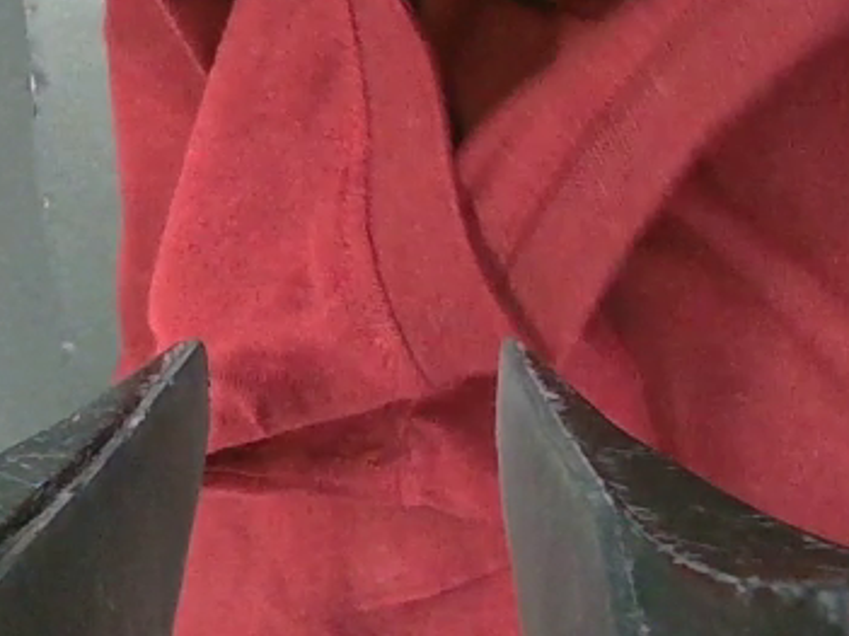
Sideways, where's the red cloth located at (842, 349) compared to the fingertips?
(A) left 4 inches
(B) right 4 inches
(B)
